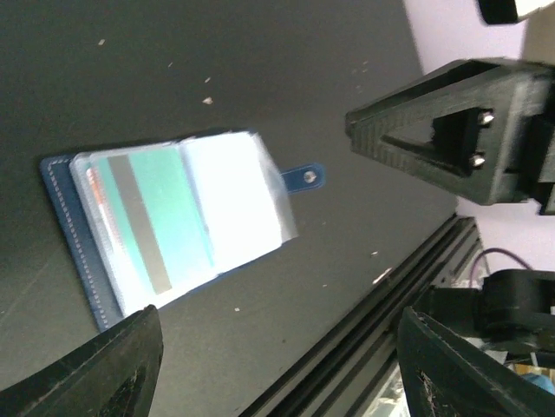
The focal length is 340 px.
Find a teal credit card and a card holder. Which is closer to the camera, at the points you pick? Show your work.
Teal credit card: at (149, 191), depth ≈ 20.7 cm
Card holder: at (307, 177), depth ≈ 27.3 cm
Depths: 20.7 < 27.3
Closer: teal credit card
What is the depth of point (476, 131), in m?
0.16
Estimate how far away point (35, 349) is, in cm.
16.8
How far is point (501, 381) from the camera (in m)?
0.06
